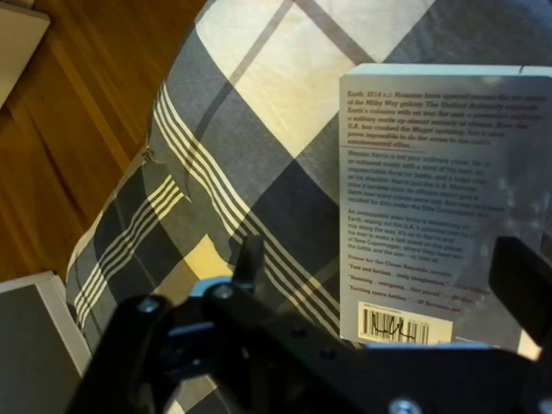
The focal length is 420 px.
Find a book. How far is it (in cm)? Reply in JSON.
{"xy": [452, 127], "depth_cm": 21.0}
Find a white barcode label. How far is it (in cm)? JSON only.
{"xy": [388, 325], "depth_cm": 26.8}
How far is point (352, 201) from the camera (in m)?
0.247
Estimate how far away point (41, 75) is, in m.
1.799
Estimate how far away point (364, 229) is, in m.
0.250
